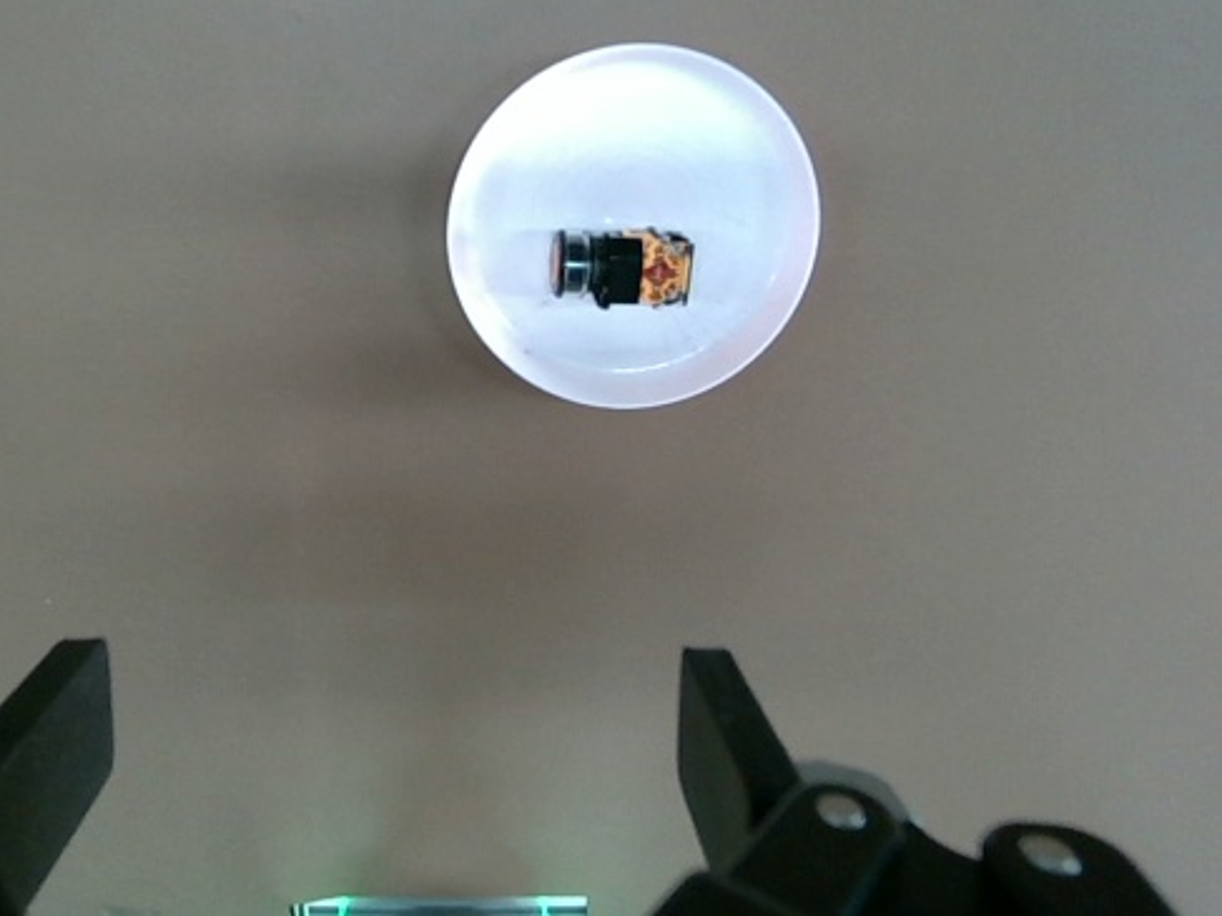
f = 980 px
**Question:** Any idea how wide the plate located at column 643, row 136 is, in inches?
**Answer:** I'd say 7.3 inches.

